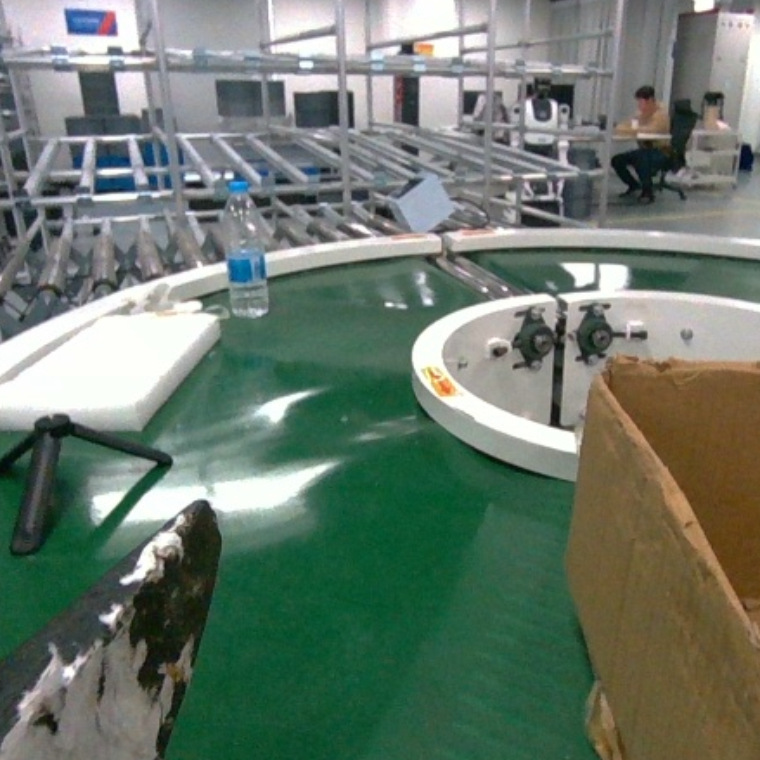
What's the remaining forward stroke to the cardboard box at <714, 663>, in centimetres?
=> About 8.8 centimetres along the axis.
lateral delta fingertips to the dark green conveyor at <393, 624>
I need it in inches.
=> Maybe 1.9 inches to the left.
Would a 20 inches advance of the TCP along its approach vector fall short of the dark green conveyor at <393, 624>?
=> No.
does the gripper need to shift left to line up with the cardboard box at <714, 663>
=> No.
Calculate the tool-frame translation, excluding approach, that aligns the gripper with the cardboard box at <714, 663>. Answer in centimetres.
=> Go 8.7 centimetres to the right and 15.3 centimetres down.
